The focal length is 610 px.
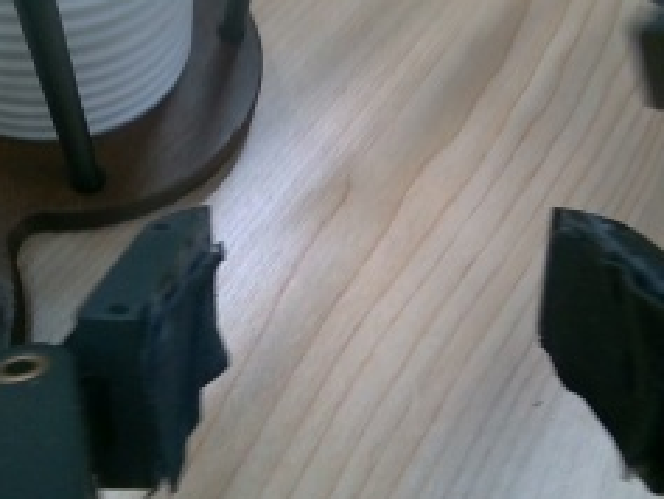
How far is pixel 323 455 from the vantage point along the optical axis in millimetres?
147

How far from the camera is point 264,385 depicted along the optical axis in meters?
0.15

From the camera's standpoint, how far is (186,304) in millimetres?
80

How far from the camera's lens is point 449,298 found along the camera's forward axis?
175 mm

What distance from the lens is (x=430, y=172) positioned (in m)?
0.19

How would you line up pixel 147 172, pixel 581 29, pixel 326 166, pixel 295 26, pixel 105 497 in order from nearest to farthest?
pixel 105 497 < pixel 147 172 < pixel 326 166 < pixel 295 26 < pixel 581 29

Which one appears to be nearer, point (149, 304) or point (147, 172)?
point (149, 304)

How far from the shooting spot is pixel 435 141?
0.20m

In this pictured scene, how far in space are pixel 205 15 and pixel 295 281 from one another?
0.284ft

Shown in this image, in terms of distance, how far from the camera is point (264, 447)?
0.475 feet

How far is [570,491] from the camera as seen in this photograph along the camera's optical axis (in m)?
0.16

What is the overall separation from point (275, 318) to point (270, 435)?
0.03m

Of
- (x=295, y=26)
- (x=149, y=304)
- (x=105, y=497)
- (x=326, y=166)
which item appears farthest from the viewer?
(x=295, y=26)

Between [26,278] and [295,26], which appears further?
[295,26]

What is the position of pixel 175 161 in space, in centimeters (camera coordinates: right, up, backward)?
(-4.2, 2.3, -16.0)

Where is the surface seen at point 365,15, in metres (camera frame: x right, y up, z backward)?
(0.012, 0.084, -0.216)

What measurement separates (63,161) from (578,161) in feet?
0.54

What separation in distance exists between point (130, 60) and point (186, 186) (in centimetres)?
3.5

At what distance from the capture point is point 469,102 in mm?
210

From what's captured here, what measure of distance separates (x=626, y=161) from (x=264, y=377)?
150 millimetres

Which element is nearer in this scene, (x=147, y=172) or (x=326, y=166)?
(x=147, y=172)

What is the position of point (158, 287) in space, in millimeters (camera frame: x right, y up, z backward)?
(-22, -5, -76)
